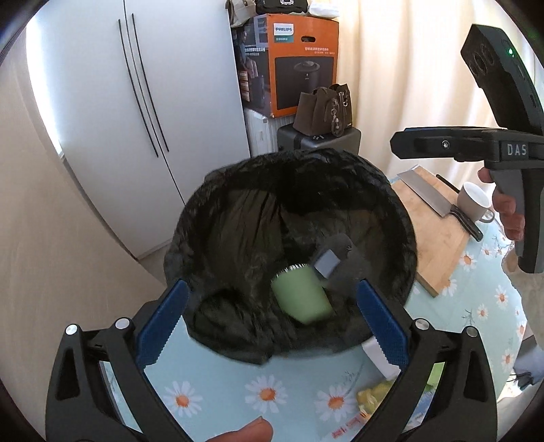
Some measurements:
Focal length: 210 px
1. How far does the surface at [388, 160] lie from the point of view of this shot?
92.4 centimeters
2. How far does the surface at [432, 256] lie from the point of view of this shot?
31.8 centimeters
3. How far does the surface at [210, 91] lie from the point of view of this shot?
89.5 centimeters
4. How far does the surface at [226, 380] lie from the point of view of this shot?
23.3 centimeters
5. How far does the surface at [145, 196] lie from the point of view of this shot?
103.1 centimeters
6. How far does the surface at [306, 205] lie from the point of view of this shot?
33.6 centimeters
